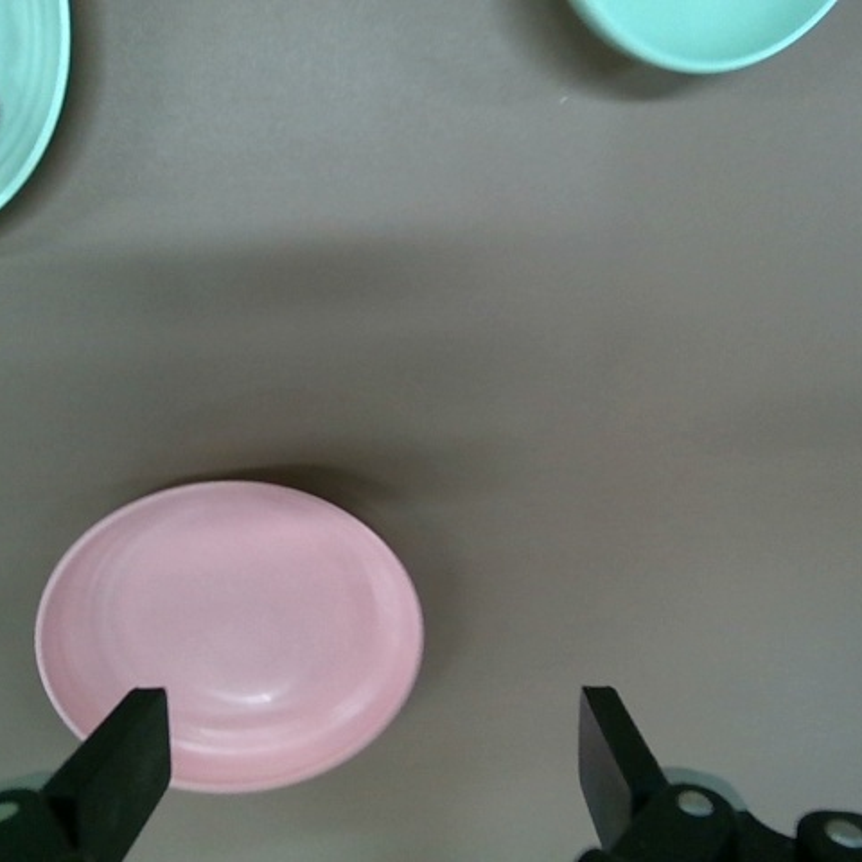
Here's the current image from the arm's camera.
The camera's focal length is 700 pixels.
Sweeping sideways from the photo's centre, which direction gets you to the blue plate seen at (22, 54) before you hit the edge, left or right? Left.
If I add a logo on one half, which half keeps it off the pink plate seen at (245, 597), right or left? Right.
